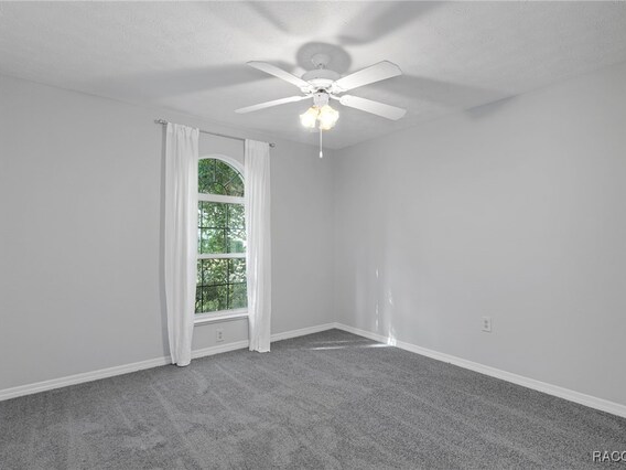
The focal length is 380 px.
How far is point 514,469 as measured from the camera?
203 cm

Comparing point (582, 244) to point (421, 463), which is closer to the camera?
point (421, 463)

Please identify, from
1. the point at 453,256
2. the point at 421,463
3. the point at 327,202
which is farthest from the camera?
the point at 327,202

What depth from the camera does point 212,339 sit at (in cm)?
407

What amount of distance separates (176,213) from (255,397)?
6.23ft

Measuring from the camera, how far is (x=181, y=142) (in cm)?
379

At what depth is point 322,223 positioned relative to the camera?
5.07m

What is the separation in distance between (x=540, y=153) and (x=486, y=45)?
3.77ft

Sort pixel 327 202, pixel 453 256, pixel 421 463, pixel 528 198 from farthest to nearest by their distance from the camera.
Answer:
1. pixel 327 202
2. pixel 453 256
3. pixel 528 198
4. pixel 421 463

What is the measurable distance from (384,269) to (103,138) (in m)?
3.21

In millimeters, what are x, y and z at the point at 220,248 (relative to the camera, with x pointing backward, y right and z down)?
(-4299, -1044, 156)

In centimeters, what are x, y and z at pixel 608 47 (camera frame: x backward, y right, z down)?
(-245, 196, -124)

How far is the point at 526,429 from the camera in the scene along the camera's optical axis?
2.43m

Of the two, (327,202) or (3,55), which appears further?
(327,202)

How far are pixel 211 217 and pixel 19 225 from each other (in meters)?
1.69

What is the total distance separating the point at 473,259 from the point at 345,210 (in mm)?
1907

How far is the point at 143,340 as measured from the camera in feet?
11.8

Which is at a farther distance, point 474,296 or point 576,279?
point 474,296

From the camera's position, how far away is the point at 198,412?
2.73 meters

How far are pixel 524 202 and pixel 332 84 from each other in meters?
1.97

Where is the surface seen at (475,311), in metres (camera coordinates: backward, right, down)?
(-3.55, 1.55, 0.73)

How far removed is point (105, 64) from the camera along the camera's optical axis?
9.08ft

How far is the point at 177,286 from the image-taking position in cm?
371
